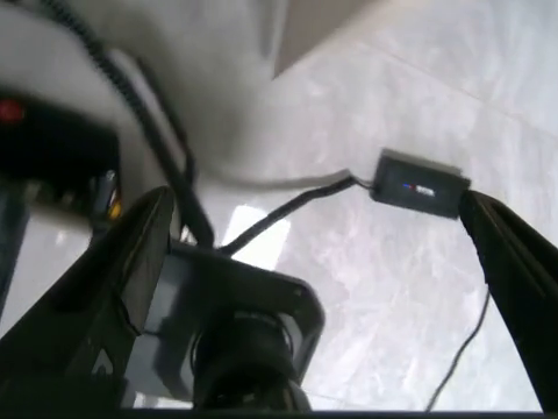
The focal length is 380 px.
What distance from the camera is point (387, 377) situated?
0.981m

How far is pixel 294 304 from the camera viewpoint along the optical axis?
1.203 feet

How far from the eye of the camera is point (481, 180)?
87.8cm

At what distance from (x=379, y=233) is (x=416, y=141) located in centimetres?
21.9

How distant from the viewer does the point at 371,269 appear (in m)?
0.884

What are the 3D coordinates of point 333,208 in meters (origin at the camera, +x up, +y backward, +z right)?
(0.002, -0.831, 0.118)

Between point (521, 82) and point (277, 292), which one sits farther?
point (521, 82)

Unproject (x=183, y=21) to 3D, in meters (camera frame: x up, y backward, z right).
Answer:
(0.343, -0.698, -0.175)

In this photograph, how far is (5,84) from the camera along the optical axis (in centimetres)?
49.2

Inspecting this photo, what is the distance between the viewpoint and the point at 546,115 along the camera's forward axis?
0.884 metres

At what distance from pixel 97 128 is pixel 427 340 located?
886 mm

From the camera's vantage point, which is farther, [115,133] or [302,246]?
[302,246]

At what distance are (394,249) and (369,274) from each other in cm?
8.2

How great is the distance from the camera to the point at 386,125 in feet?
2.636

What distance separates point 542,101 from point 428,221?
0.391 m

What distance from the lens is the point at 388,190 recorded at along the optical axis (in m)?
0.811

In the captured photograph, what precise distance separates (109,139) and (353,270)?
1.928ft

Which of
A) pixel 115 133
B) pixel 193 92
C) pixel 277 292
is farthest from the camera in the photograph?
pixel 193 92

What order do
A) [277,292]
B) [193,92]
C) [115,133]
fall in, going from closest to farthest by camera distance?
[277,292]
[115,133]
[193,92]

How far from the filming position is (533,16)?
813mm

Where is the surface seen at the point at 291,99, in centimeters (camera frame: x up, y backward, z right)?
(21.9, -75.9, 2.5)

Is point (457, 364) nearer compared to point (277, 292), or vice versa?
point (277, 292)

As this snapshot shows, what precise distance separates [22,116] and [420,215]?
0.767 m
